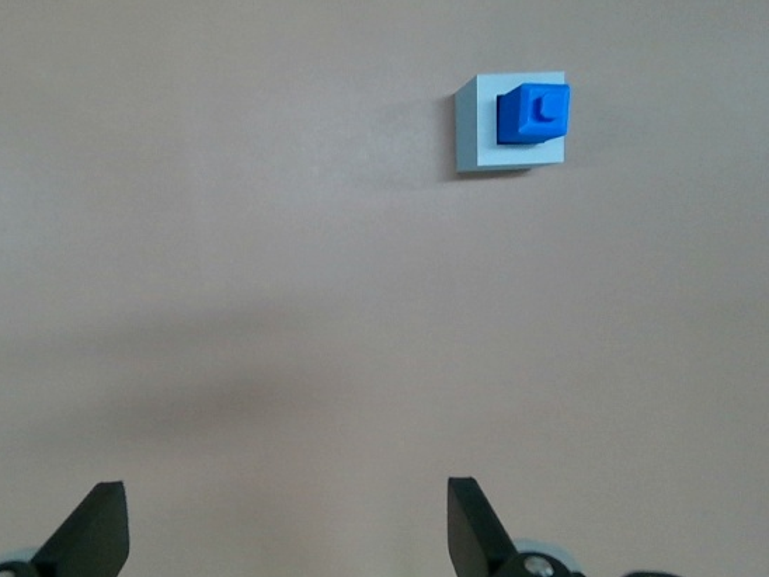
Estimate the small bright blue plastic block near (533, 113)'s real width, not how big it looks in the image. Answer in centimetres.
It measures about 6.6 centimetres.
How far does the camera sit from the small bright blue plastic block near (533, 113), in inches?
It's roughly 19.5 inches from the lens.
